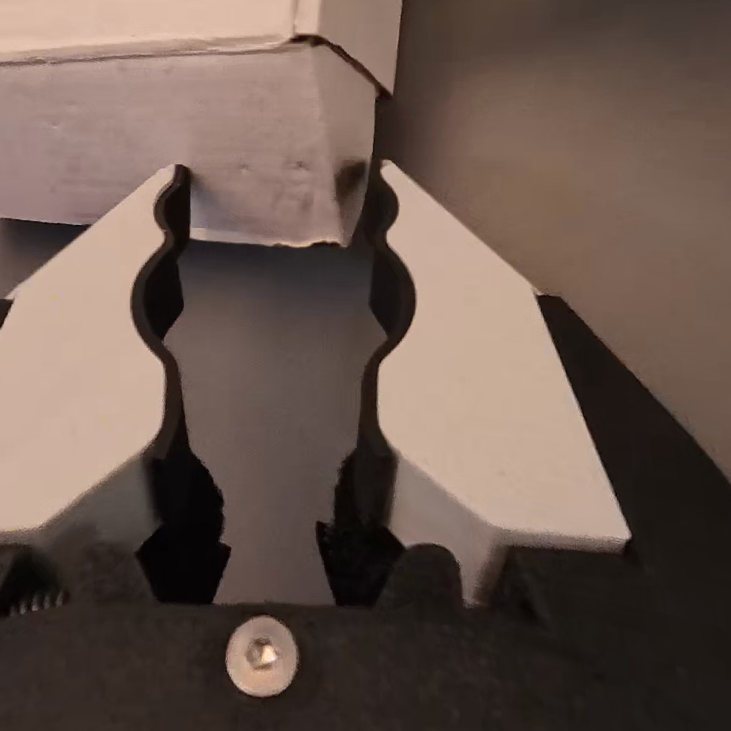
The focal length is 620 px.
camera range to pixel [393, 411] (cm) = 8.0
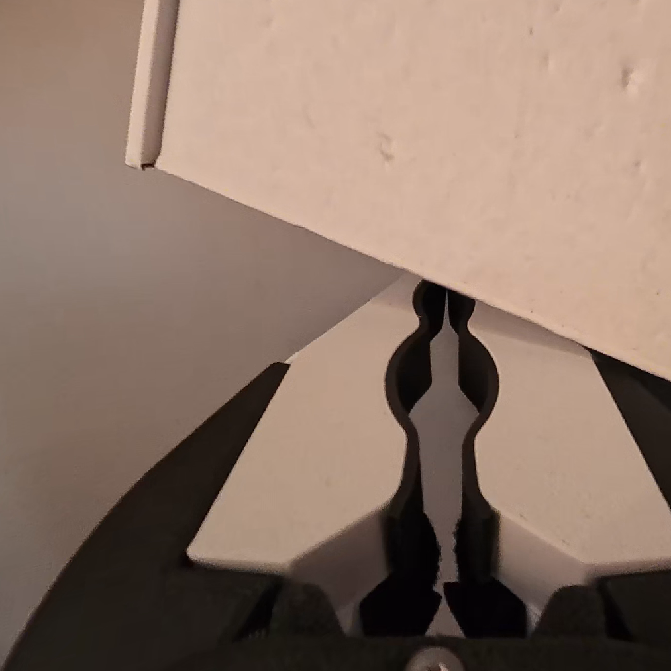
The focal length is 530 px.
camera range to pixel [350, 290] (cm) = 17.1
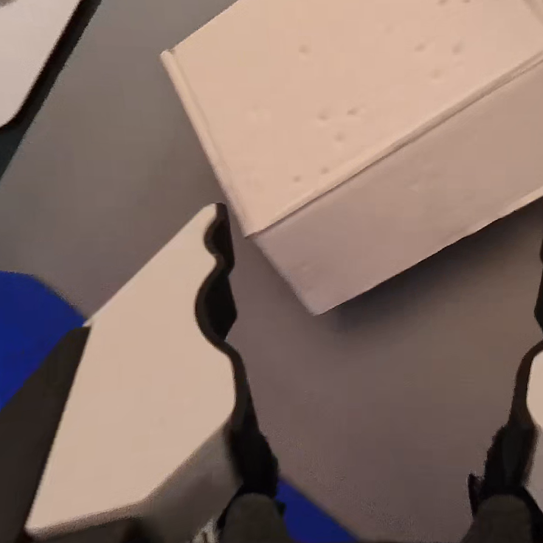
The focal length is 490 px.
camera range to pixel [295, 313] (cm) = 27.3
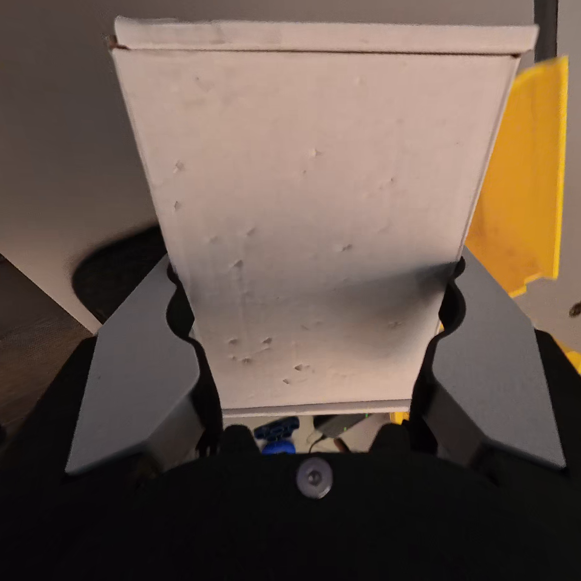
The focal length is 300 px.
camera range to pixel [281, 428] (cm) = 59.0
